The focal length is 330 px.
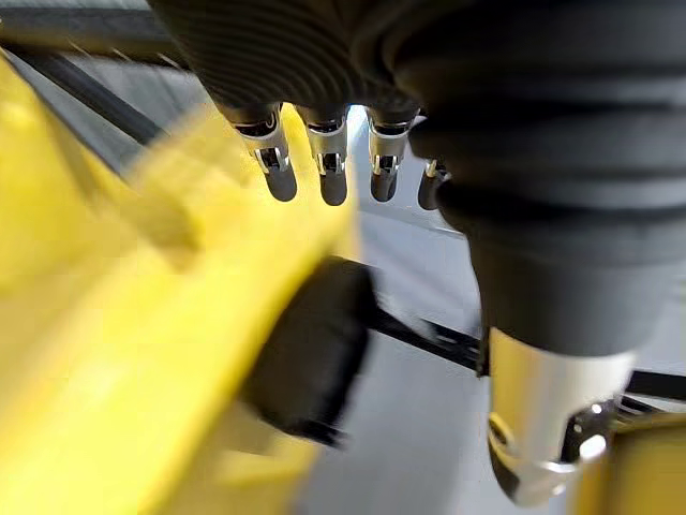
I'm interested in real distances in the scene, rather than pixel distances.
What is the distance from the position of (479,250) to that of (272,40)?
0.194 ft

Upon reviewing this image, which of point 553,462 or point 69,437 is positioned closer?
point 553,462

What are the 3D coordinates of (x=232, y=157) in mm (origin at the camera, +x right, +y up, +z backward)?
(-58, 58, -165)

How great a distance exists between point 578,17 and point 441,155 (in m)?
0.025

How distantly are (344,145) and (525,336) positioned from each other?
0.411 ft

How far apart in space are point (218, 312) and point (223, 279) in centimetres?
1.7

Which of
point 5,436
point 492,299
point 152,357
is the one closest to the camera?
point 492,299

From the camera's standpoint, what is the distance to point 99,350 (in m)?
0.125

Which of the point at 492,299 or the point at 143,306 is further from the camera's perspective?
the point at 143,306

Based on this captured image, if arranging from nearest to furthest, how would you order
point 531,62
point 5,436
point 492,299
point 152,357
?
point 531,62
point 492,299
point 5,436
point 152,357

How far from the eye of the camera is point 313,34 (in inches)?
2.56

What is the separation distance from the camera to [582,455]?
0.071 metres

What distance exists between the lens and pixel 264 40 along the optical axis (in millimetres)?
70

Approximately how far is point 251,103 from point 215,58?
19 mm

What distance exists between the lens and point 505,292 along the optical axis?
0.061 meters

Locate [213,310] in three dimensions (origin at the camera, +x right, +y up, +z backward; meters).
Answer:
(-0.067, -0.017, -0.166)

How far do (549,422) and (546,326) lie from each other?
0.023 metres

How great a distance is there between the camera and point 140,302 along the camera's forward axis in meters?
0.135

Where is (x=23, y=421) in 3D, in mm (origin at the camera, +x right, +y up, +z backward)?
(-108, -48, -110)

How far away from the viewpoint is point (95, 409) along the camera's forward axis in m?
0.127

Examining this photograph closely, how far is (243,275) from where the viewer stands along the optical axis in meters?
0.178

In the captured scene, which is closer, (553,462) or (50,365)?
(553,462)

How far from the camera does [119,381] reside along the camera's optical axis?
13.3cm
